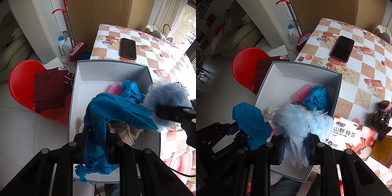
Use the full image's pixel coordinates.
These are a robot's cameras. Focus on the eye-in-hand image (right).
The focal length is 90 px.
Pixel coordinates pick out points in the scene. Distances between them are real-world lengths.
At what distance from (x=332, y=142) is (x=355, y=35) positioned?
0.511 m

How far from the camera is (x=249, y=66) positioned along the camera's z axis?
2.116 ft

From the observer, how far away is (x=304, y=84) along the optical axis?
32.7 centimetres

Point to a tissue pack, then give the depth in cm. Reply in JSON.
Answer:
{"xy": [353, 137], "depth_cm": 18.7}

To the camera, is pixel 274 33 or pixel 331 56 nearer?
pixel 331 56

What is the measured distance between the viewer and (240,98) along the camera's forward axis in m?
1.147

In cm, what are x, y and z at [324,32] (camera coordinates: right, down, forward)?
(15.6, -33.8, 37.2)

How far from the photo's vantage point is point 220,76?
4.929ft

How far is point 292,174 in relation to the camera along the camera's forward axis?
0.180 m

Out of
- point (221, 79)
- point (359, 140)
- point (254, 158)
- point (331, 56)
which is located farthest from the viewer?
point (221, 79)

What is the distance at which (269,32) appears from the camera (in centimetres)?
88.7

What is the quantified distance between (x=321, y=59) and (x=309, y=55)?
0.055m

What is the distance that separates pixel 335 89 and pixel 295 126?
0.231 m

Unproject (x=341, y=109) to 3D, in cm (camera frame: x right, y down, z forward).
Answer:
(15.4, 3.4, 27.6)

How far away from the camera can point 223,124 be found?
0.134 m

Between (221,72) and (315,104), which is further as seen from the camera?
(221,72)

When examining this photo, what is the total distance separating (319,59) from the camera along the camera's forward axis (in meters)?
0.341

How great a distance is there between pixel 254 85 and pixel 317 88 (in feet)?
2.039
